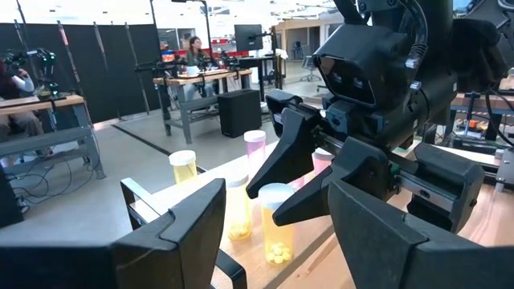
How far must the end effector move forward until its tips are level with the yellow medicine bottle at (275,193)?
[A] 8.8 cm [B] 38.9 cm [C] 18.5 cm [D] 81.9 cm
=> A
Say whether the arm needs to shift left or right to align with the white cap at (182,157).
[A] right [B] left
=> B
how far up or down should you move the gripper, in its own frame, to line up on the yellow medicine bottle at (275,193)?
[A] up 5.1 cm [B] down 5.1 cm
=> B
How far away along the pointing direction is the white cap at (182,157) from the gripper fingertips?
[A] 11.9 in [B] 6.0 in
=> B
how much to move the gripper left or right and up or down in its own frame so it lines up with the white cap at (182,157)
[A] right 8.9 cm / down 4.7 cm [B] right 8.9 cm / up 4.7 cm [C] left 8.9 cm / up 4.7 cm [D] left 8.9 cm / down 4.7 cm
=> D
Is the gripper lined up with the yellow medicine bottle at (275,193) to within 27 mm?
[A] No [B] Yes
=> A
